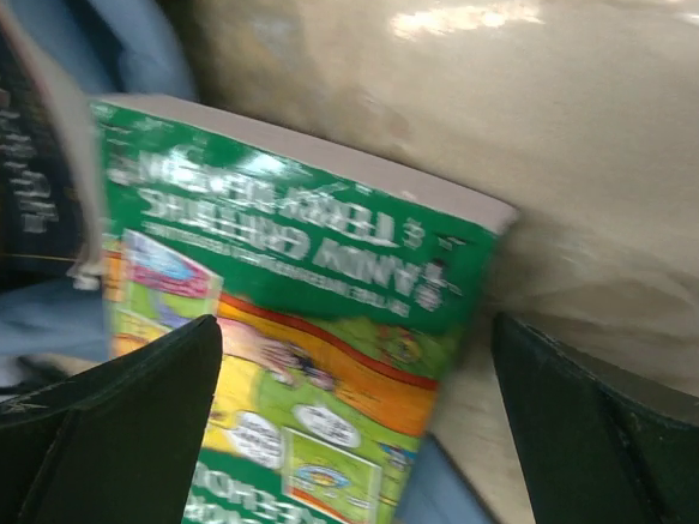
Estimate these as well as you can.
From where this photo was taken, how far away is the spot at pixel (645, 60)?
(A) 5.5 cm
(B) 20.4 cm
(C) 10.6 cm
(C)
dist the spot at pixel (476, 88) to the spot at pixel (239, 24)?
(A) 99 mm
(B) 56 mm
(A)
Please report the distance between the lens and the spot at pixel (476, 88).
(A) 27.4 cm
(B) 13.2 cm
(B)
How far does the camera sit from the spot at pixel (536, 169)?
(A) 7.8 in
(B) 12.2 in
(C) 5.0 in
(C)
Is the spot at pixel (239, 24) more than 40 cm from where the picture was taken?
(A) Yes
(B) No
(B)
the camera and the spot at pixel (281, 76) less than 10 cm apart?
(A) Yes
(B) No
(B)
